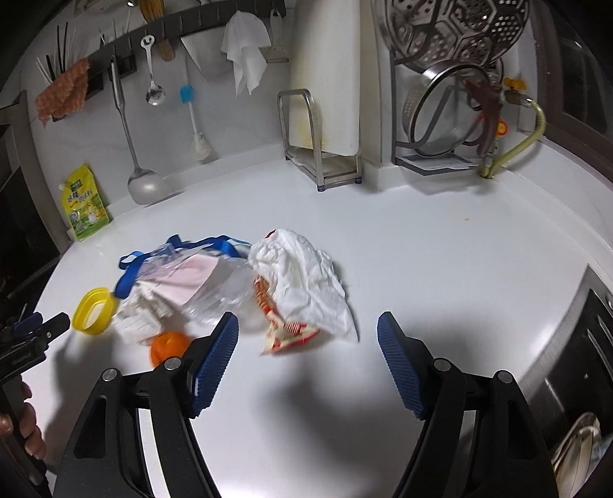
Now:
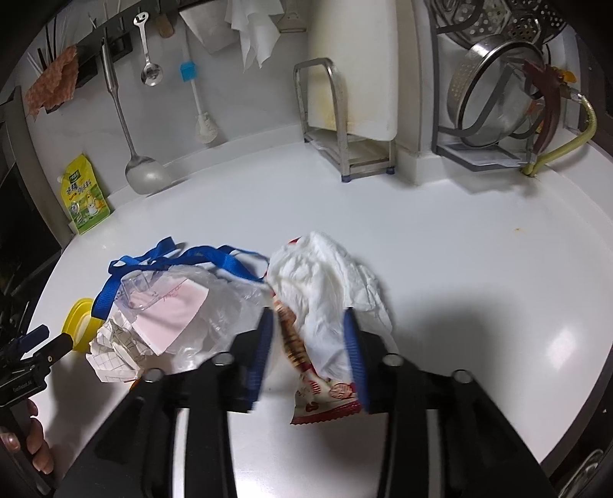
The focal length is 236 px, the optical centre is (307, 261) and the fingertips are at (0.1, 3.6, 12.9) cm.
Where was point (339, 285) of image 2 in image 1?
[298, 262]
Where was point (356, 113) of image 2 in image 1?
[328, 134]
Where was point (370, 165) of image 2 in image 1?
[341, 177]
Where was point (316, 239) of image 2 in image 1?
[282, 234]
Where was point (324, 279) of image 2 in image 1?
[286, 258]
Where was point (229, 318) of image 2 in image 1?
[232, 281]
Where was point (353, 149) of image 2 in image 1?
[326, 164]
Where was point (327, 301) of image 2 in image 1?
[290, 272]
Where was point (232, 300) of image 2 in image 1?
[234, 269]
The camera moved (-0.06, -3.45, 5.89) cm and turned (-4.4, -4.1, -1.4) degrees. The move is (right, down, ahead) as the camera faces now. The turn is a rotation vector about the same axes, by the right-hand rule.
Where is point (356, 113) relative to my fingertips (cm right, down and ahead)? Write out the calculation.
In image 1: (328, 134)
Lens distortion: too large to triangulate
Estimated depth ≈ 21.7 cm
Right of the camera ≈ 5.3 cm
Down from the camera ≈ -16.2 cm
Offset = (right, down, depth) − fingertips = (5.3, -16.2, 21.7) − (0.1, 3.6, 12.9) = (5.2, -19.8, 8.8) cm
Would closing now pinch that exact spot? no
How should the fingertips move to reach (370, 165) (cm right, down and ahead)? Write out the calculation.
In image 1: (341, 177)
Lens distortion: small
Without the rotation = (341, 177) rotated by (4.4, 4.1, 1.4) degrees = (362, 156)
Parallax in y = 156 − 165 = -9 px, too small to triangulate
Estimated depth ≈ 29.3 cm
Right of the camera ≈ 8.5 cm
Down from the camera ≈ -13.0 cm
Offset = (right, down, depth) − fingertips = (8.5, -13.0, 29.3) − (0.1, 3.6, 12.9) = (8.4, -16.6, 16.4) cm
Would closing now pinch that exact spot? no
